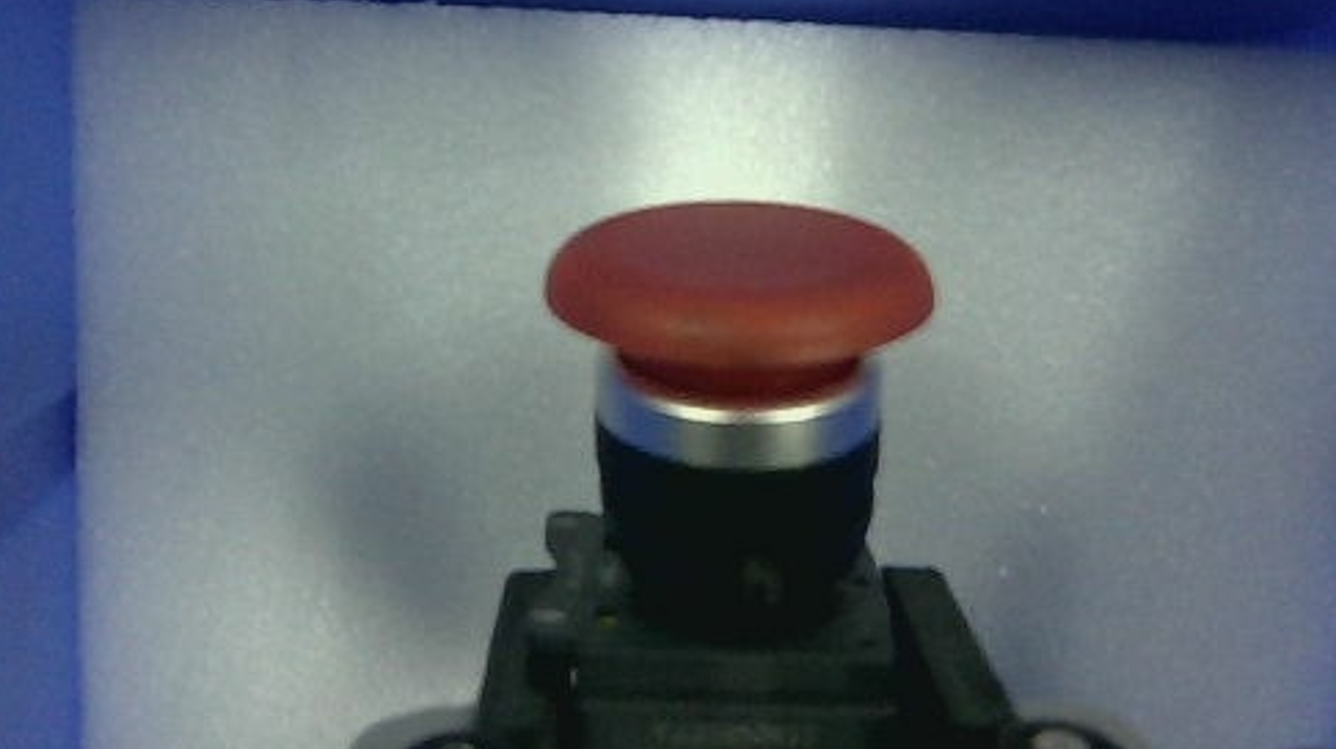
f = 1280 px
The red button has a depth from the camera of 13.1 cm.
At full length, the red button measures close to 4.1 cm.
